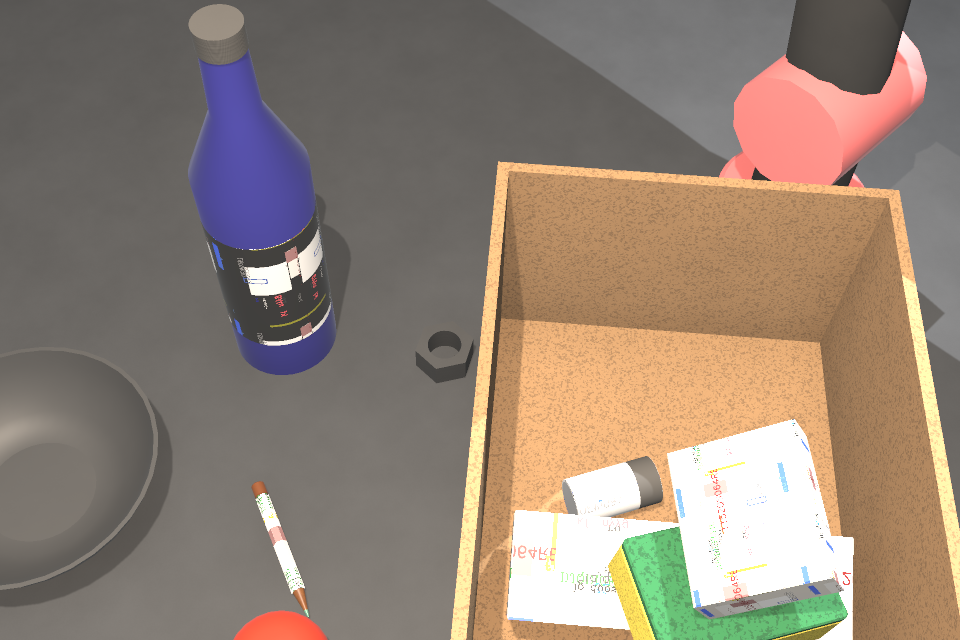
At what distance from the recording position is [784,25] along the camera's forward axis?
3.497 feet

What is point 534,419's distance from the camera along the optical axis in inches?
31.88

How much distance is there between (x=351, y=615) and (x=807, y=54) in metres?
0.483

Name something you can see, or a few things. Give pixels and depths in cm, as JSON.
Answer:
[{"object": "battery", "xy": [614, 489], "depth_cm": 74.3}, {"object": "pencil", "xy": [280, 544], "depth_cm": 74.5}]

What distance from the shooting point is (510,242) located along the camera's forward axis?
2.572 ft

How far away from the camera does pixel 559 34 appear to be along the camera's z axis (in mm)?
1054

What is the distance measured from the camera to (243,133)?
0.653m

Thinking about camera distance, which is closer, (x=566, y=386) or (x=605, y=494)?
(x=605, y=494)

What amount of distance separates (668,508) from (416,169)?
1.203 feet

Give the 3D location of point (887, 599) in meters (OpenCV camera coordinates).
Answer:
(0.242, 0.166, 0.662)

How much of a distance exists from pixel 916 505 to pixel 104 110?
0.741 meters

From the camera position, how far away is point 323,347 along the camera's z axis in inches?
32.71

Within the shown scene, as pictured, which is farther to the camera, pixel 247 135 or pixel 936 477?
pixel 247 135

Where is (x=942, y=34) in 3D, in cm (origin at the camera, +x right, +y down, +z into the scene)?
(44.1, -27.2, 106.2)

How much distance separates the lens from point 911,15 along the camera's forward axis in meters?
1.077

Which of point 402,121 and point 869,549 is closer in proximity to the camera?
point 869,549

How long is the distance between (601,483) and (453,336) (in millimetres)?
167

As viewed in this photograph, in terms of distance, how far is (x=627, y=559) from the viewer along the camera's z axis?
2.058ft
